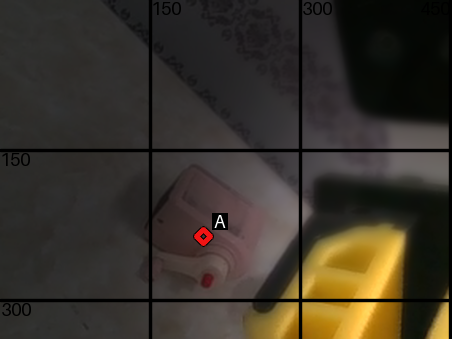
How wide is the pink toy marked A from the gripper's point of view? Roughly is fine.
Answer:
0.09 m
